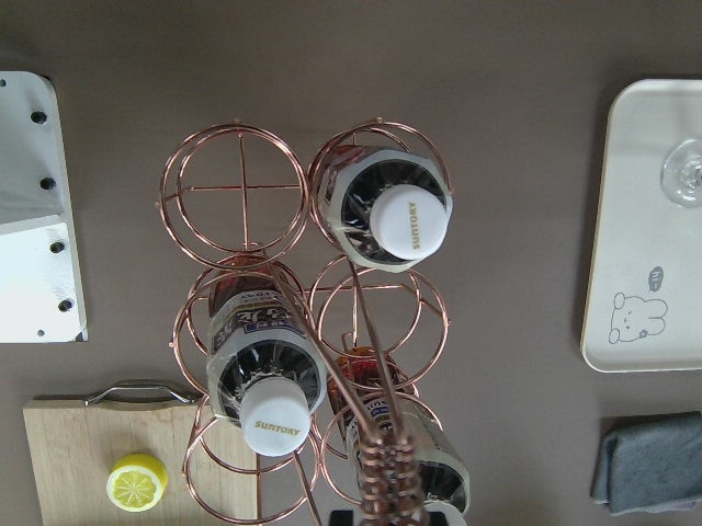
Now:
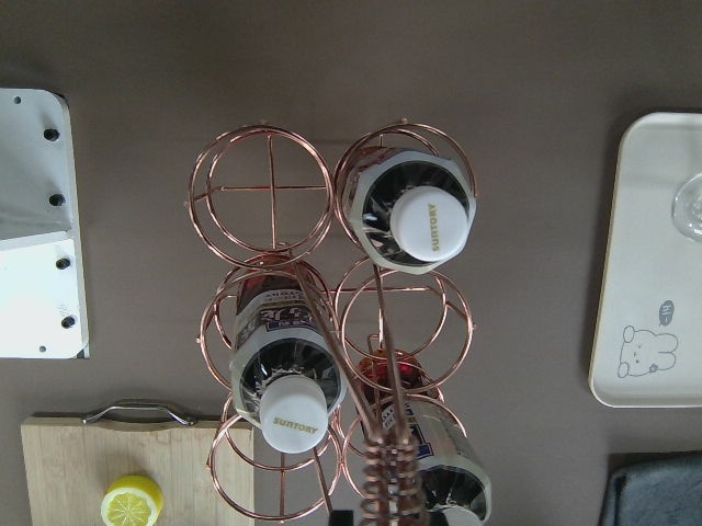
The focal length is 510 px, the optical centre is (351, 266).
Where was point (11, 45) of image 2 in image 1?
out of view
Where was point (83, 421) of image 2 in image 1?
[85, 402]
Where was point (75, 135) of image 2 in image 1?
[62, 118]
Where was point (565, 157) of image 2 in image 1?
[554, 127]
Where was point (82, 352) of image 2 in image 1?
[81, 335]
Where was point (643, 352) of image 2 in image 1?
[633, 318]
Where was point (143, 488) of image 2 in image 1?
[147, 465]
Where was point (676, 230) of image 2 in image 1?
[665, 197]
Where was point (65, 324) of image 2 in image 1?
[62, 308]
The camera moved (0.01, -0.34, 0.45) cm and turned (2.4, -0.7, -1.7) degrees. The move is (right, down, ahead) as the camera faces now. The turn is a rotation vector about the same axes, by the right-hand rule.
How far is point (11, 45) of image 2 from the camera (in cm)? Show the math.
In image 1: out of view, so can't triangulate
Depth ≈ 45.6 cm
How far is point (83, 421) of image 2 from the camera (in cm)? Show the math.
In image 1: (85, 402)
Lens distortion: small
Corrected for the turn = (85, 402) rotated by (-2.4, 0.7, 1.7) degrees = (86, 416)
Disparity in y = 416 - 421 = -5 px, too small to triangulate
Depth ≈ 53.2 cm
